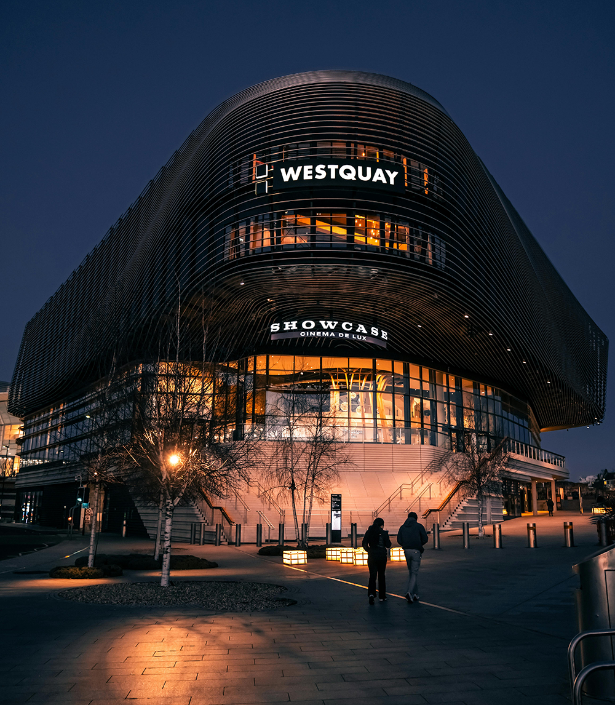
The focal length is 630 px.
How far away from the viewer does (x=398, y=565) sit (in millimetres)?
20875

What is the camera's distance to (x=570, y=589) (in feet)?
45.6

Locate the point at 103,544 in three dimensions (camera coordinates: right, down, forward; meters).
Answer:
(-10.67, 9.99, 32.84)

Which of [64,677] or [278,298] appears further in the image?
[278,298]

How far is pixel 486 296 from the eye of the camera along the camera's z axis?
38.5 metres

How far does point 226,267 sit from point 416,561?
24.5 m

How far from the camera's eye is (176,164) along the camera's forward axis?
148ft

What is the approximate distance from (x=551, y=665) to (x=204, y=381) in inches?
445

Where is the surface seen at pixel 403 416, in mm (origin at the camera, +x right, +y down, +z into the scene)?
(6296, 4164, 41188)

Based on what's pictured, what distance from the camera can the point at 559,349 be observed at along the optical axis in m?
57.8

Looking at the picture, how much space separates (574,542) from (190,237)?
2643 cm

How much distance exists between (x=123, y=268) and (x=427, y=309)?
25.0 m

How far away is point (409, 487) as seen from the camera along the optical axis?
3794 cm

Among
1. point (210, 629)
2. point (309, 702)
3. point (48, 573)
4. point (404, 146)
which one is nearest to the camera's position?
point (309, 702)

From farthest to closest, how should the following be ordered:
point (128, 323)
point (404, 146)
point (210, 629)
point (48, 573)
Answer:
point (404, 146), point (128, 323), point (48, 573), point (210, 629)

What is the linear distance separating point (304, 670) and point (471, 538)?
2609 centimetres

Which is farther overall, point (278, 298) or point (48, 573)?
point (278, 298)

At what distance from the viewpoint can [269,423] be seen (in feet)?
125

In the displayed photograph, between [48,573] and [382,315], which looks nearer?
[48,573]

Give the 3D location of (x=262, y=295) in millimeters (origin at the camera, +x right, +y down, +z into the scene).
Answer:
(-2574, -3284, 36344)

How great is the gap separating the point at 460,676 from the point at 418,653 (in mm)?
1191

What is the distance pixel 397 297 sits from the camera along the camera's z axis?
36.4m

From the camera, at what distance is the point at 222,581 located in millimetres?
16531
